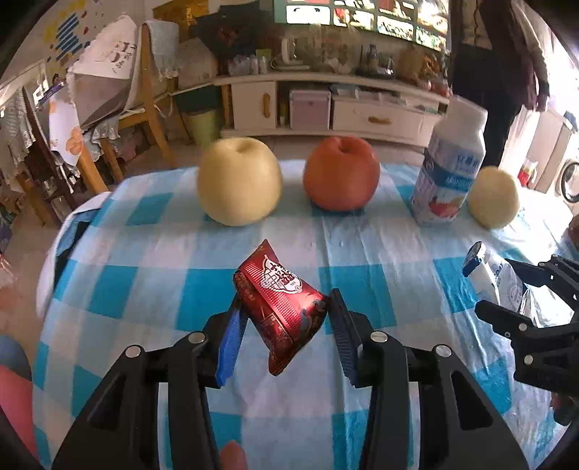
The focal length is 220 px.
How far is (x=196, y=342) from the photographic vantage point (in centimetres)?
6.9

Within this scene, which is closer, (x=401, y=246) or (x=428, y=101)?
(x=401, y=246)

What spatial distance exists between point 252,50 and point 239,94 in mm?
295

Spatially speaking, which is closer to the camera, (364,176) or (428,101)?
(364,176)

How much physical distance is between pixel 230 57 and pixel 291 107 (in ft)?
1.538

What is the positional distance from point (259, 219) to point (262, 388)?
0.142 metres

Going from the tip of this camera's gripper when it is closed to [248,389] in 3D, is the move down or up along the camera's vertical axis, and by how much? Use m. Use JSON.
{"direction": "down", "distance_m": 0.061}

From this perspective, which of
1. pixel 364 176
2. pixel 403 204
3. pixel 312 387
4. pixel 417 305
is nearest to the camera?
pixel 312 387

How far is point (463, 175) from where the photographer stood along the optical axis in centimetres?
15.2

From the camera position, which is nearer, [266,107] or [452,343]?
[452,343]

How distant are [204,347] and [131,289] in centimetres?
14.7

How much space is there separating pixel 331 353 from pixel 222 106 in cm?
135.3

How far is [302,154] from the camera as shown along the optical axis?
1.139 meters

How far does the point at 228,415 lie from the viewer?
0.341ft

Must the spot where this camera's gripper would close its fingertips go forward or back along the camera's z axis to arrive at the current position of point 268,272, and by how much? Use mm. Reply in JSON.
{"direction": "back", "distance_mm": 23}

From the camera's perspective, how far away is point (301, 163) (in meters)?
0.278

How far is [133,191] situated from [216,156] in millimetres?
195

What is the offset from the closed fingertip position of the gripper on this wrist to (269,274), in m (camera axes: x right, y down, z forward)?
(-0.010, -0.018, -0.023)

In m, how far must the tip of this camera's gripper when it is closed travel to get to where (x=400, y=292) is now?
0.093

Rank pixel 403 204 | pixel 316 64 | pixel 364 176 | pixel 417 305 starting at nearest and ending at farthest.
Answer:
pixel 417 305 → pixel 364 176 → pixel 403 204 → pixel 316 64

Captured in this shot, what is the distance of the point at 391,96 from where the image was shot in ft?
3.244

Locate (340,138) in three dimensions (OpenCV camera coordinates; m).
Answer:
(0.047, -0.096, 0.192)

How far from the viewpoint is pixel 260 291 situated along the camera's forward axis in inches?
3.94

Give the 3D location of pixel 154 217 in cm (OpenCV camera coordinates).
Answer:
(-15.7, -2.5, 22.2)

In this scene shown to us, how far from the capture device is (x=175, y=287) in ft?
0.541

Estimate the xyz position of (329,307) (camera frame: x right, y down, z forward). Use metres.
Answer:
(0.018, 0.033, 0.104)

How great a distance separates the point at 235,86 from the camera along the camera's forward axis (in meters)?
0.945
